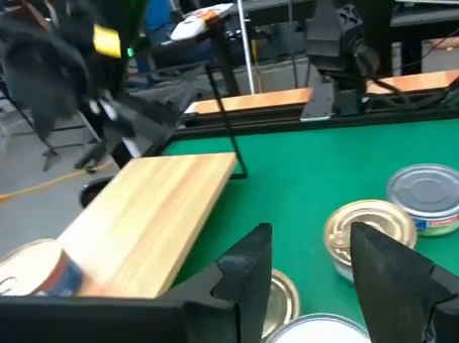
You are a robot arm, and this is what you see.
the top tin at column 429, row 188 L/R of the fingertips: Right
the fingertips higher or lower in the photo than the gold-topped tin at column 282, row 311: Higher
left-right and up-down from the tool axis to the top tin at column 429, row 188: 15.1 centimetres to the right, then 6.7 centimetres down
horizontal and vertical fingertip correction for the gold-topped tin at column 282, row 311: 0.7 centimetres to the left, then 13.8 centimetres down
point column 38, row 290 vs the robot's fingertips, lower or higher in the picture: Lower
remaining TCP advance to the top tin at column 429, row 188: 23.1 centimetres
